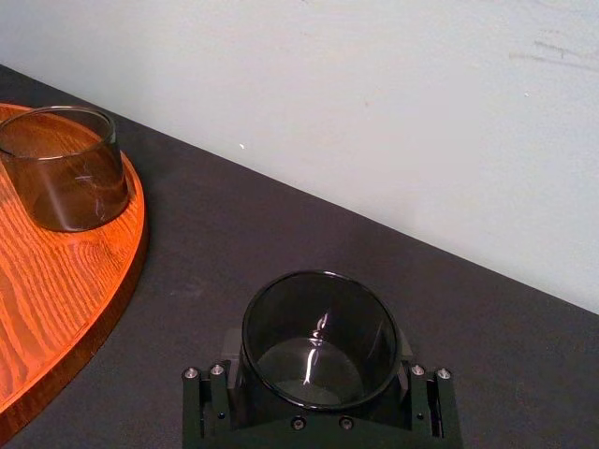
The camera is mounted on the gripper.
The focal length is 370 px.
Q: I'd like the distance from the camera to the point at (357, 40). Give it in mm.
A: 245 mm
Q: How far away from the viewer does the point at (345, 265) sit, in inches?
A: 10.6 in
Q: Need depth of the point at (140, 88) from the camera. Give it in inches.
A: 14.2 in
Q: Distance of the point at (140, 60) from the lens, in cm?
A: 34.1 cm
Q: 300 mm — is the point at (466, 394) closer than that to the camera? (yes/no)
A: yes
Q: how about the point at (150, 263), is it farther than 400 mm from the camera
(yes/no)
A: no
